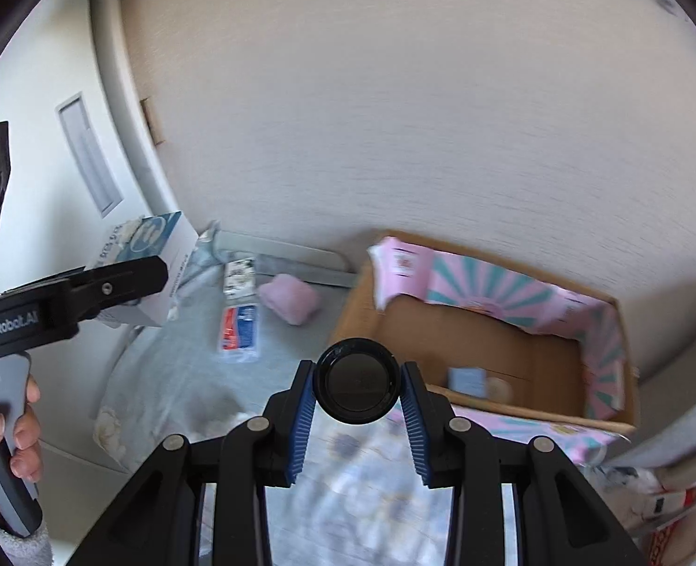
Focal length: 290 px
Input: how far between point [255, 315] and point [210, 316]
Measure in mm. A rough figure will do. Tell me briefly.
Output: They're about 73 millimetres apart.
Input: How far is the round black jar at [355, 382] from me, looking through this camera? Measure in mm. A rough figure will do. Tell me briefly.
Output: Close to 110 millimetres.
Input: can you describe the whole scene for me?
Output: a gripper reaches in from the bottom over a pale, patterned cloth, with a plain light wall behind. an open cardboard box with a colourful striped lining sits on the right, and some small packs and a soft-looking lump lie on the left. a hand holding another black gripper comes in from the left edge.
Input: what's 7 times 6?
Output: it's 42
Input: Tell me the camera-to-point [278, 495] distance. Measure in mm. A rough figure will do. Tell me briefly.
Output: Estimated at 228 millimetres.
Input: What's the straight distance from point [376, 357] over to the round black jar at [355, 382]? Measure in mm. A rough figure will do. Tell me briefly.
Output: Straight line: 13 millimetres.
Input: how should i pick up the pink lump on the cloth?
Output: grip it gently around the middle, since it looks soft and might squash.
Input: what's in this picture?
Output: a black gripper with a round black object between its jaws, above a patterned cloth with an open cardboard box and a few small items on it.
